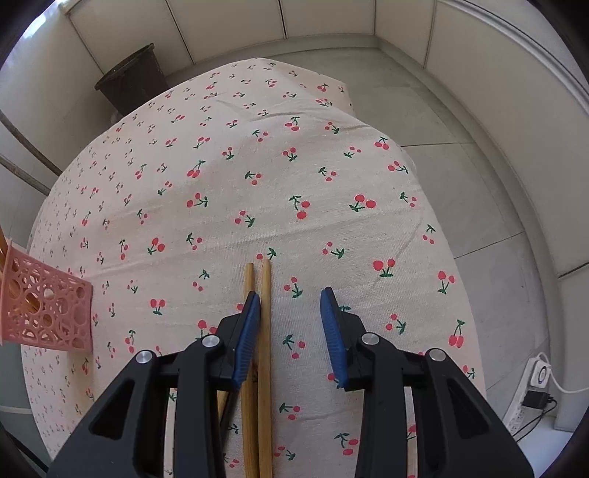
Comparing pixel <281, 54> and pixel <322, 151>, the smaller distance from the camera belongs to pixel <322, 151>.
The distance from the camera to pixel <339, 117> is 172 millimeters.
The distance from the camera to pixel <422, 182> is 435 millimeters.
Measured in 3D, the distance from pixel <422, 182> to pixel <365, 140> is 361 millimeters.
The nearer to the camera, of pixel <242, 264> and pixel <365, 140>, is pixel <242, 264>.
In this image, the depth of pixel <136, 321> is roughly 133 millimeters.
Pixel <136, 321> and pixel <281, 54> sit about 1092 millimeters from each other.
